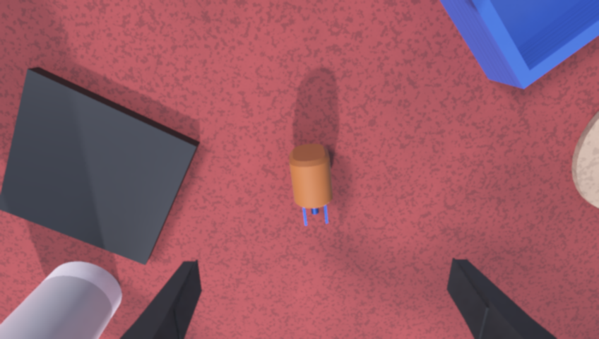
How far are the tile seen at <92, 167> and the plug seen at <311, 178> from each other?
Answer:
Approx. 13.4 centimetres
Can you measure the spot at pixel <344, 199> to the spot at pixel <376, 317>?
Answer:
Approx. 10.9 centimetres
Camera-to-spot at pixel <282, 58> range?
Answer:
Approx. 19.5 centimetres
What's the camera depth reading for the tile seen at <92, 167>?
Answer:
Approx. 20.9 centimetres
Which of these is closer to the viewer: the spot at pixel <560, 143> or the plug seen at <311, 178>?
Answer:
The plug seen at <311, 178>
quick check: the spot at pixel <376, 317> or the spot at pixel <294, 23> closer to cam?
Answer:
The spot at pixel <294, 23>
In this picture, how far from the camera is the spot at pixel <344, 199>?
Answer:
Approx. 23.0 centimetres
